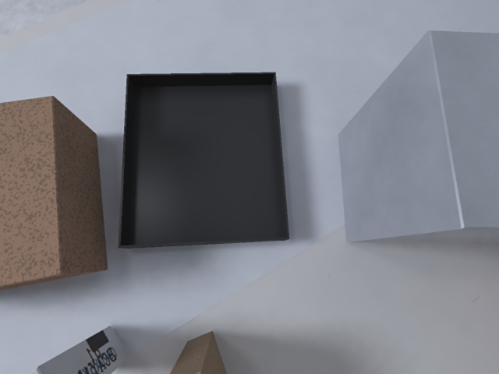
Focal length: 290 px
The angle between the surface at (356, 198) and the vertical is 0°.
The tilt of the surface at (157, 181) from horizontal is 0°.
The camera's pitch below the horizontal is 76°.
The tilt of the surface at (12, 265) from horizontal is 0°.
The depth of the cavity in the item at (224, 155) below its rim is 1.9cm.
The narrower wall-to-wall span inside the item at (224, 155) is 14.0cm.
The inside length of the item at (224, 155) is 15.9cm.
